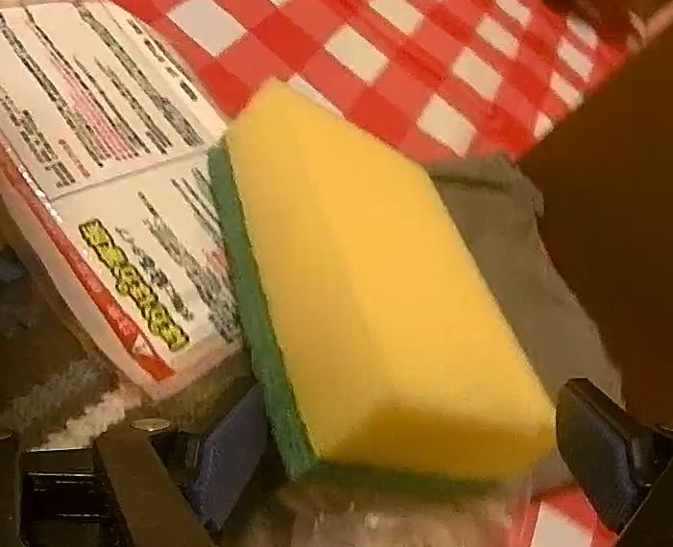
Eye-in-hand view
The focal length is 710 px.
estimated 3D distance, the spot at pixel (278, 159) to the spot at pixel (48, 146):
5.8 cm
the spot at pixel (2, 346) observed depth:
13.2 cm
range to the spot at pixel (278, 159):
17.7 cm
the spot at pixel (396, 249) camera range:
16.9 cm
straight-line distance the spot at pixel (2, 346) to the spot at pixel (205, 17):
18.0 cm
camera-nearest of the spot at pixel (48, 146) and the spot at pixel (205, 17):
the spot at pixel (48, 146)
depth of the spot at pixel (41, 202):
15.4 cm
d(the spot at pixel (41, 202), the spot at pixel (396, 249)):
8.4 cm
